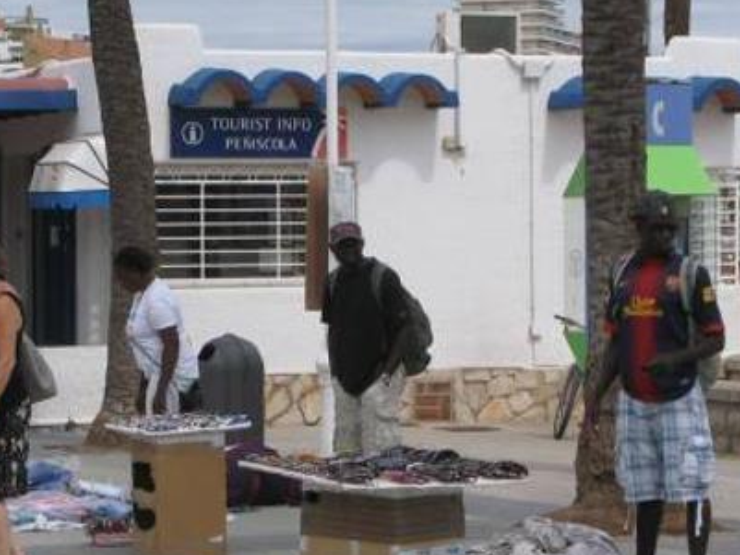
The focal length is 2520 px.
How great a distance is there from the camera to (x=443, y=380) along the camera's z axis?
82.3ft

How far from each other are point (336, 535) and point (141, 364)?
5.14 meters

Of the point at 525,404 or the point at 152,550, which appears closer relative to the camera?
the point at 152,550

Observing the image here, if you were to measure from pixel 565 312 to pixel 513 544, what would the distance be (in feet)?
47.2

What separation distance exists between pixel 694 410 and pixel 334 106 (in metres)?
9.66

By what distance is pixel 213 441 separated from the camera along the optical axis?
1306 centimetres

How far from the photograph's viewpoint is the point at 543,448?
22.0 m

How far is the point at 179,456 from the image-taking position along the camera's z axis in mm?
12992

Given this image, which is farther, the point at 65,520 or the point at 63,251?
the point at 63,251

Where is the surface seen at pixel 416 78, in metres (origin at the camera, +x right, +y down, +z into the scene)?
(0.45, -1.93, 24.51)

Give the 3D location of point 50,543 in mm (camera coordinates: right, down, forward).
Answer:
(-1777, 1480, 13940)

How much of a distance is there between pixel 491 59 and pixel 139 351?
11.2m

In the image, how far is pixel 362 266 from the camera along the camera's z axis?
44.5 feet

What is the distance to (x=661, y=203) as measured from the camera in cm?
1143

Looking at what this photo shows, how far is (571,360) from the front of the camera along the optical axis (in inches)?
1005

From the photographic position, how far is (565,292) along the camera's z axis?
84.4ft

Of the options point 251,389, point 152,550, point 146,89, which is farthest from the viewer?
point 146,89

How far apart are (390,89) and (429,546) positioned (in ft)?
47.9

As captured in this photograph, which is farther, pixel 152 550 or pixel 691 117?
pixel 691 117

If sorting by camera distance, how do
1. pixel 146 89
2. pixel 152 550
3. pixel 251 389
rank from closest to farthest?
pixel 152 550 → pixel 251 389 → pixel 146 89

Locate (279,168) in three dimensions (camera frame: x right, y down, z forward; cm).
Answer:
(-88, -105, 2439)

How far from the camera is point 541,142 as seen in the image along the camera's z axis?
2574 centimetres

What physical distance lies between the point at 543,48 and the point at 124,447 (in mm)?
9815
